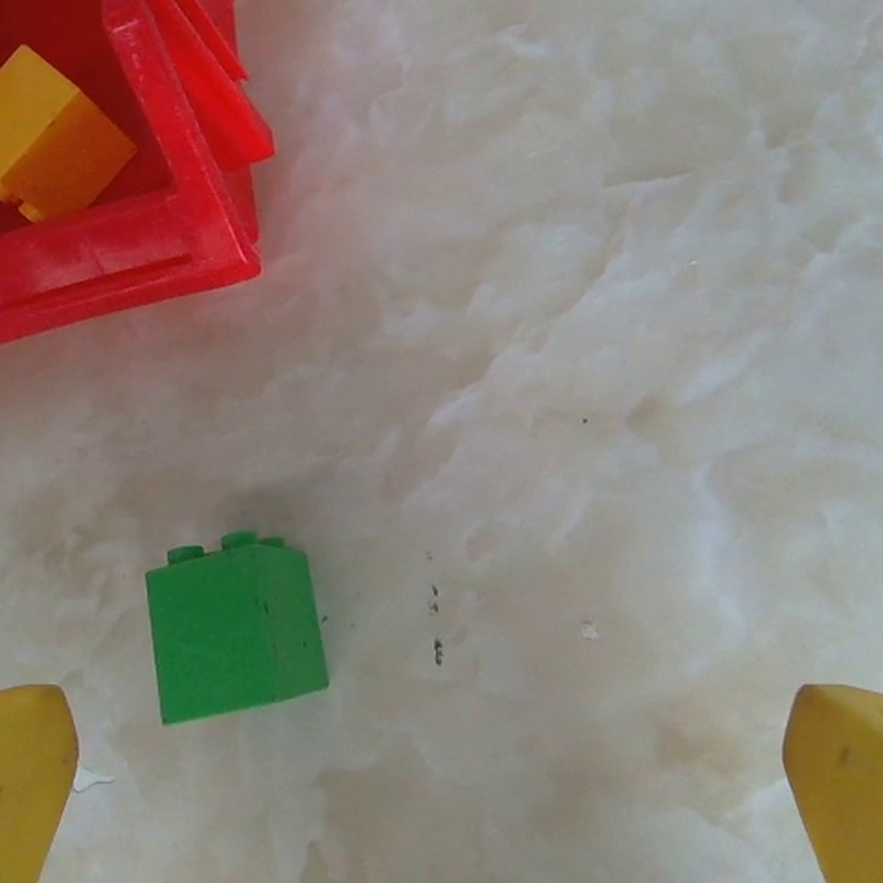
> To drag a cursor across this photo from the yellow lego at (32, 137) to the green lego at (232, 611), which way would you move the mouse, left or right?
right
> Sorting the yellow lego at (32, 137) and the green lego at (232, 611) by pixel x in ascending order, which comes first, the green lego at (232, 611) or the yellow lego at (32, 137)?
the yellow lego
